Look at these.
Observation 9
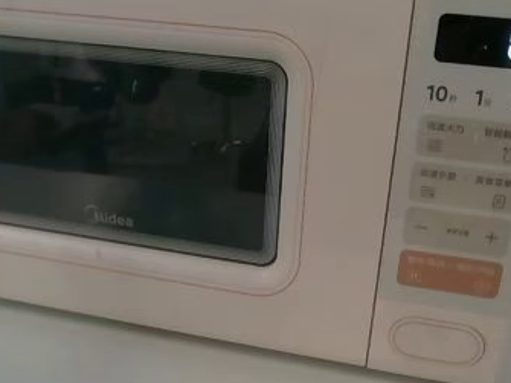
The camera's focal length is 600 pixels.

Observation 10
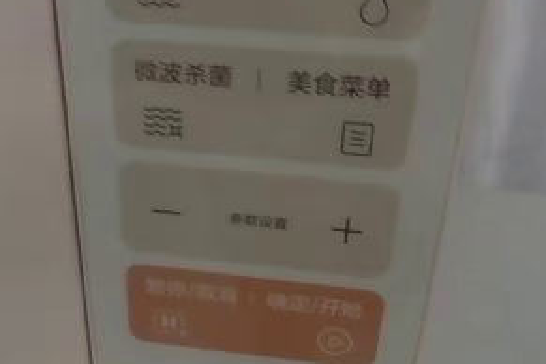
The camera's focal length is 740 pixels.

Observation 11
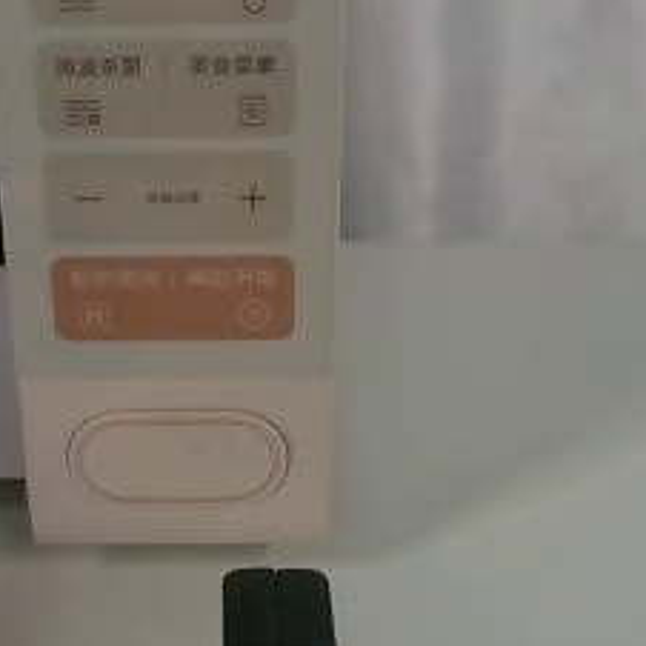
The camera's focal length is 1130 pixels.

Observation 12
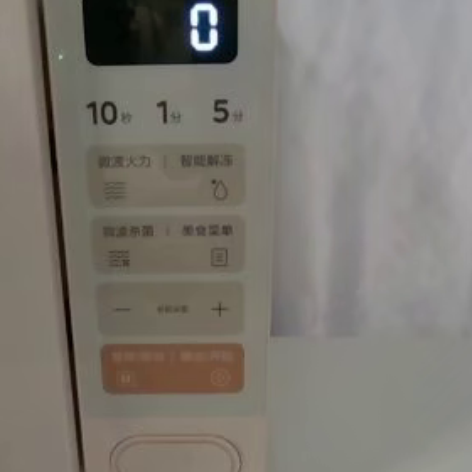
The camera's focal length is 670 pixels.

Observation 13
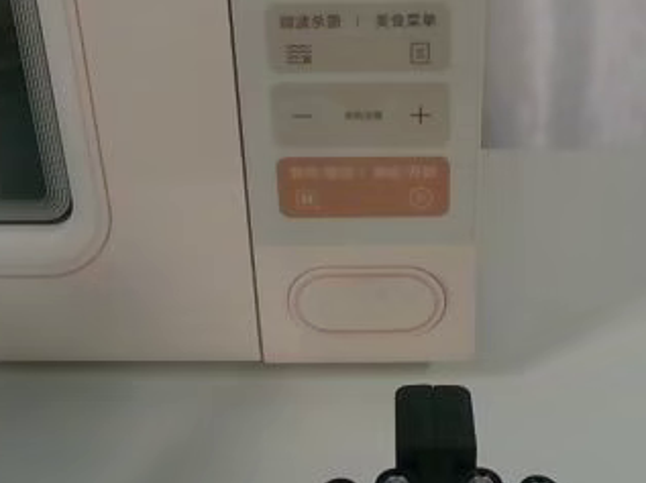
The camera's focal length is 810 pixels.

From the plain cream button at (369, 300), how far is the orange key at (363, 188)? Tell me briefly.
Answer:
Best guess: 0.045 metres.
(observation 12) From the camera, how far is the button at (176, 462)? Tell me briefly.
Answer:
Looks like 0.290 metres.
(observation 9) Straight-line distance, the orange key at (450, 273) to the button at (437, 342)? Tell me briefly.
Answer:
0.047 metres or so.
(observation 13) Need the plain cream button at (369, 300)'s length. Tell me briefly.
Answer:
Best guess, 0.057 metres.
